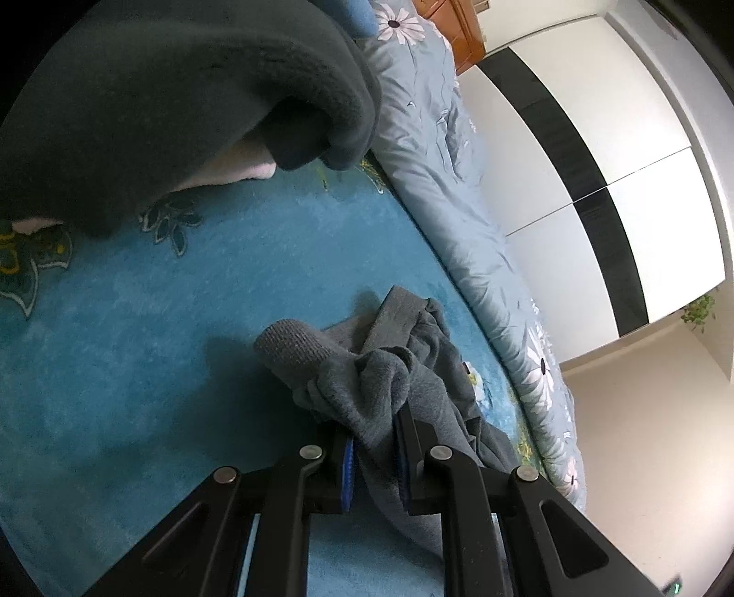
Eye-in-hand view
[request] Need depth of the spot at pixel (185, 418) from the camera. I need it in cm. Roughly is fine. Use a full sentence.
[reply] The spot at pixel (185, 418) appears at a camera distance of 13 centimeters.
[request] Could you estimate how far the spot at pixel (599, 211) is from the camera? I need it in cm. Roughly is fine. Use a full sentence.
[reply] The distance from the camera to the spot at pixel (599, 211) is 120 centimeters.
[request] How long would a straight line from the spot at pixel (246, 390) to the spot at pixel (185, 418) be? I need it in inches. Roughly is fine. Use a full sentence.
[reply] The spot at pixel (246, 390) and the spot at pixel (185, 418) are 2 inches apart.
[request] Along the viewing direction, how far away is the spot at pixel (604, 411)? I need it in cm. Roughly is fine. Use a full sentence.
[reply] The spot at pixel (604, 411) appears at a camera distance of 207 centimeters.
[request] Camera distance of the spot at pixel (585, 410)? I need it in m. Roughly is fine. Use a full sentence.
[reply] The estimated depth of the spot at pixel (585, 410) from the camera is 2.28 meters.
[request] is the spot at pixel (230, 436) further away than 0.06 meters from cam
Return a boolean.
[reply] True
